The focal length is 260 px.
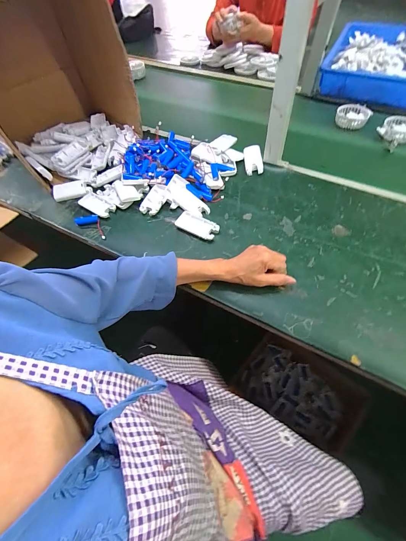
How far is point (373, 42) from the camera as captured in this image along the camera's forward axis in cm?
93.1

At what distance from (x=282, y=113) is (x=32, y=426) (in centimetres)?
65.6

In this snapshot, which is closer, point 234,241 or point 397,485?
point 234,241

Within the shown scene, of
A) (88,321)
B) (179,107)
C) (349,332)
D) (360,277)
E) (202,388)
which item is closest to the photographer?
(88,321)

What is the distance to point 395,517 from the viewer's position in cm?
85.8

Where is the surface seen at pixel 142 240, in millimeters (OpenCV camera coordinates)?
(-132, -65, 567)

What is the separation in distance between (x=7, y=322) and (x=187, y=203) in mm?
436

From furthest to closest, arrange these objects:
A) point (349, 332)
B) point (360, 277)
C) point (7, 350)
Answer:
point (360, 277), point (349, 332), point (7, 350)

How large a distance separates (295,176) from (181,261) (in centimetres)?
38.0

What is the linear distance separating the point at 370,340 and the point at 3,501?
482 mm

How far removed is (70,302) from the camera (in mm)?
334

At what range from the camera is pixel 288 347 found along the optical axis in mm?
974

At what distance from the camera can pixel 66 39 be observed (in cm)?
71.9

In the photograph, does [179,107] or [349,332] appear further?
[179,107]

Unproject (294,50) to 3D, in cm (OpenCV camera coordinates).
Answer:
(16.7, -40.2, 47.2)

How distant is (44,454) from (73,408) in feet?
0.17

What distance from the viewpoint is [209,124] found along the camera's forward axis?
862 millimetres

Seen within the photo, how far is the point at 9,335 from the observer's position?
243 mm

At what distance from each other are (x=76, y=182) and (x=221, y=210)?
1.238 ft

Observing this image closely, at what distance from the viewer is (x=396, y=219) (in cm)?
54.7

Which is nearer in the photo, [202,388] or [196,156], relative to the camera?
[202,388]

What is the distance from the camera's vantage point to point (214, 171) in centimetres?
64.5

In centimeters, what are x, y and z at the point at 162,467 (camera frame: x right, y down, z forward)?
(-3.9, 18.9, 24.8)
